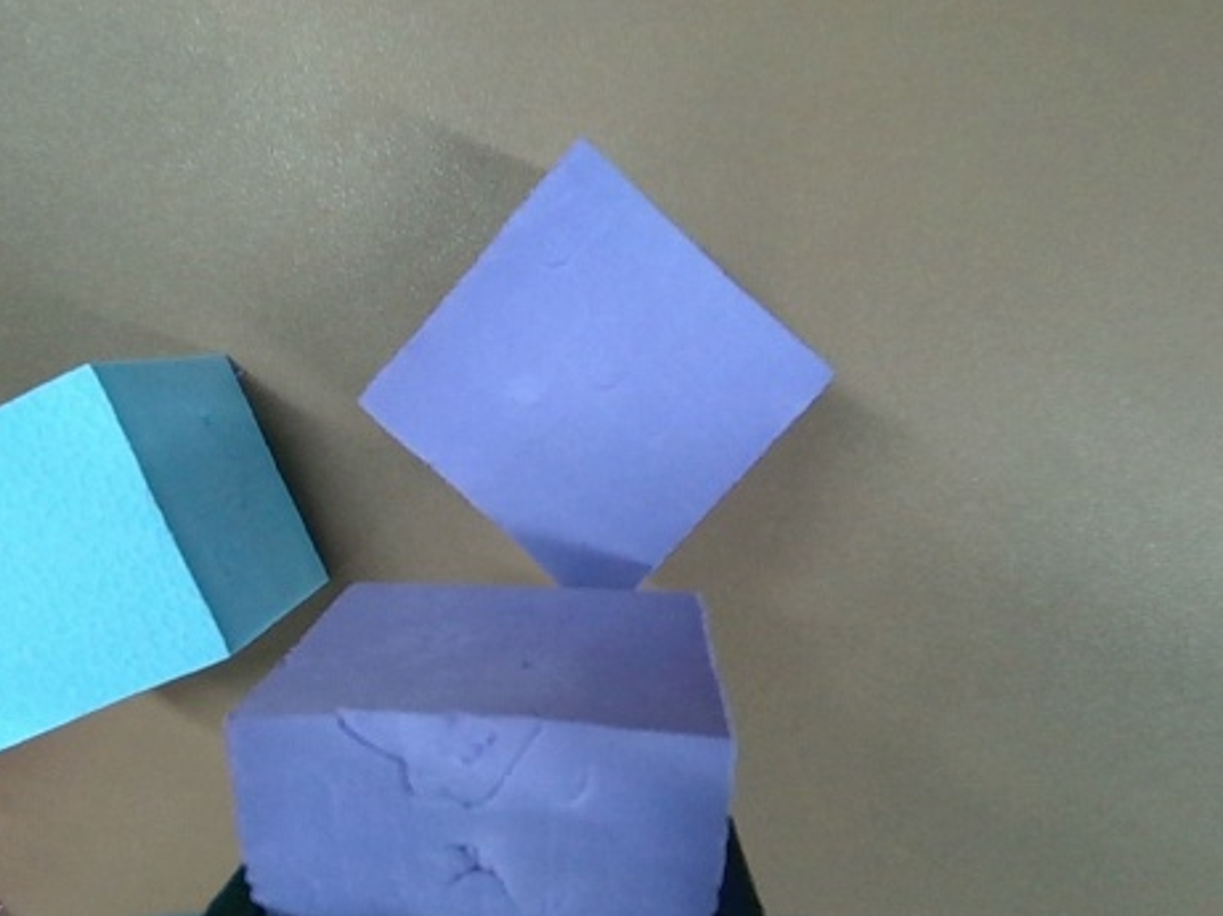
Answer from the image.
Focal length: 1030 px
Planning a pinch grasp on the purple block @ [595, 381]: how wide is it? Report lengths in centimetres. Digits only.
5.9

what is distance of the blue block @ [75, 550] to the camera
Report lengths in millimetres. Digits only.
191

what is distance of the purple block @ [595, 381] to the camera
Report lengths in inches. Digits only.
7.1

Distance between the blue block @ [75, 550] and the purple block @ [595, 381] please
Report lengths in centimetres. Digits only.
10.2

